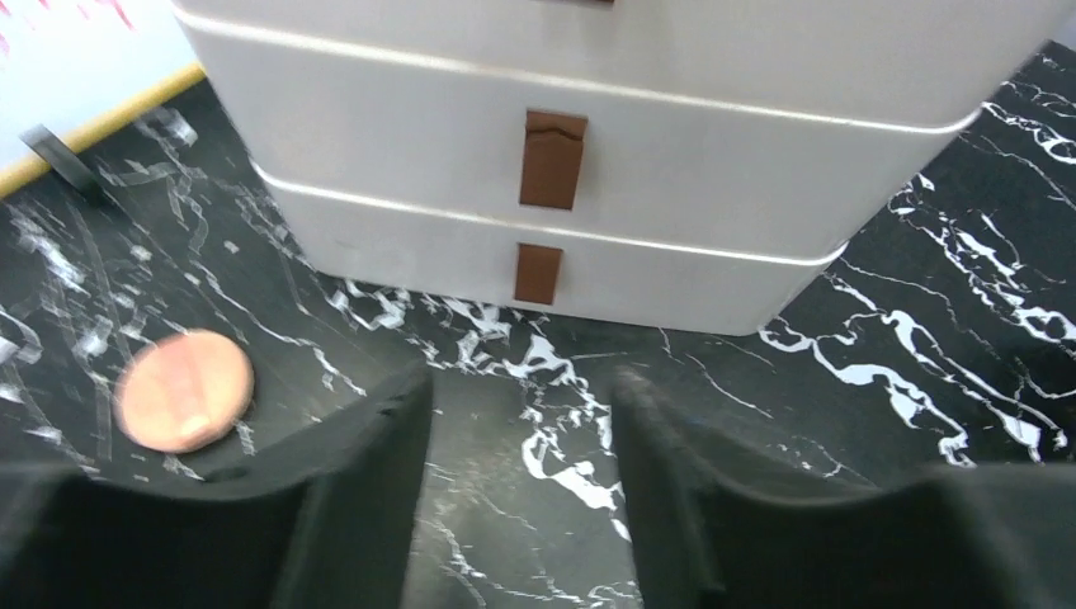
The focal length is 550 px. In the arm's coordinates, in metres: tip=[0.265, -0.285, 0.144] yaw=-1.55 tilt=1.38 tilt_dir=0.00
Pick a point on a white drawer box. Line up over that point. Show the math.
White drawer box: at (382, 241)
Where the gripper would land: (505, 474)
Error right in the image: about -0.061 m
Error up in the image: about 0.096 m
Image right, in the arm's axes = (cos(yaw), sin(yaw)) = (cos(-1.55), sin(-1.55)) = (0.021, -1.000)
Image up, in the arm's axes = (-sin(yaw), cos(yaw)) = (1.000, 0.021)
Move = error right * image right + error up * image up = -0.061 * (0.021, -1.000) + 0.096 * (1.000, 0.021) = (0.095, 0.063) m
Goal = tip + move = (0.265, -0.285) + (0.095, 0.063) = (0.360, -0.222) m
Distance to move = sqrt(0.095^2 + 0.063^2) = 0.114 m
Lined up before moving (within 0.02 m)? 0.114 >= 0.02, so no
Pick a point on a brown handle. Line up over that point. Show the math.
Brown handle: at (555, 130)
Where the gripper would land: (505, 474)
Error right in the image: about 0.012 m
Error up in the image: about 0.083 m
Image right, in the arm's axes = (cos(yaw), sin(yaw)) = (cos(-1.55), sin(-1.55)) = (0.021, -1.000)
Image up, in the arm's axes = (-sin(yaw), cos(yaw)) = (1.000, 0.021)
Move = error right * image right + error up * image up = 0.012 * (0.021, -1.000) + 0.083 * (1.000, 0.021) = (0.083, -0.010) m
Goal = tip + move = (0.265, -0.285) + (0.083, -0.010) = (0.348, -0.295) m
Distance to move = sqrt(0.083^2 + (-0.010)^2) = 0.084 m
Lined up before moving (within 0.02 m)? 0.084 >= 0.02, so no
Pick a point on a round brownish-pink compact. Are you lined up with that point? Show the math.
Round brownish-pink compact: at (184, 386)
Where the gripper would land: (505, 474)
Error right in the image: about -0.153 m
Error up in the image: about 0.036 m
Image right, in the arm's axes = (cos(yaw), sin(yaw)) = (cos(-1.55), sin(-1.55)) = (0.021, -1.000)
Image up, in the arm's axes = (-sin(yaw), cos(yaw)) = (1.000, 0.021)
Move = error right * image right + error up * image up = -0.153 * (0.021, -1.000) + 0.036 * (1.000, 0.021) = (0.033, 0.154) m
Goal = tip + move = (0.265, -0.285) + (0.033, 0.154) = (0.298, -0.131) m
Distance to move = sqrt(0.033^2 + 0.154^2) = 0.157 m
Lined up (within 0.02 m)? 0.157 >= 0.02, so no
